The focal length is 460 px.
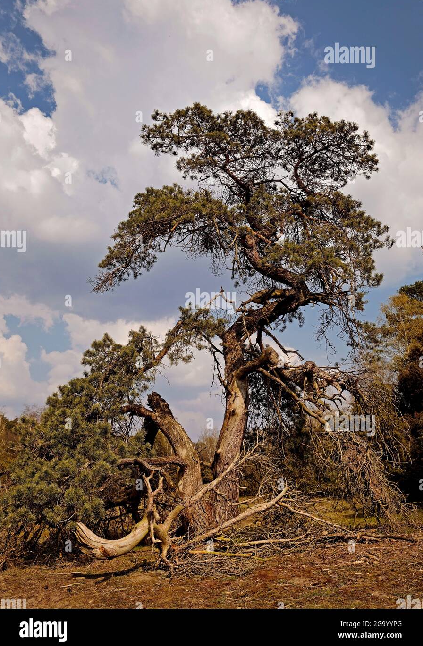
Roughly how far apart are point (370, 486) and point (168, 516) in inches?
158

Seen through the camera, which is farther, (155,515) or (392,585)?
(155,515)

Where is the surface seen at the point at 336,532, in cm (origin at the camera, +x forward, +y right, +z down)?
(799, 219, 366)

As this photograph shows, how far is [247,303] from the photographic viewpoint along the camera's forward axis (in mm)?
10549

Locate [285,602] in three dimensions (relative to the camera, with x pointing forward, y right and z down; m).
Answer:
(5.02, 0.82, 3.07)

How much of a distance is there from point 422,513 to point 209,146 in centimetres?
1054

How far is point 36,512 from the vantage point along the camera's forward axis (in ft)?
23.9

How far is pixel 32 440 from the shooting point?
830 cm

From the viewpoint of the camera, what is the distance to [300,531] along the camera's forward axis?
7982 mm

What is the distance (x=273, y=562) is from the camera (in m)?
6.87

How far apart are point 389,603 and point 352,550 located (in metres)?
2.42

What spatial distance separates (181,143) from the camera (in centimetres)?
1095

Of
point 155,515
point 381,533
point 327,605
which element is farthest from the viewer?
point 381,533

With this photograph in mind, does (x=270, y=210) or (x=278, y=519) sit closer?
(x=278, y=519)

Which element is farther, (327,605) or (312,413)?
(312,413)

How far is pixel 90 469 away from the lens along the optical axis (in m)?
7.40

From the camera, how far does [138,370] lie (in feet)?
30.7

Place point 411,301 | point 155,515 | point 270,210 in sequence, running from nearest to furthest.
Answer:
point 155,515, point 270,210, point 411,301

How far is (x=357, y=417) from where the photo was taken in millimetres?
9271

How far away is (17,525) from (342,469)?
19.9 ft

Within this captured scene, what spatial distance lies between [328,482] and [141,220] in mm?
7386

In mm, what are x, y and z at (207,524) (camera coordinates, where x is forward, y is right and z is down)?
(8608, -67, 3789)

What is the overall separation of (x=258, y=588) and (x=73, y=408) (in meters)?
4.36
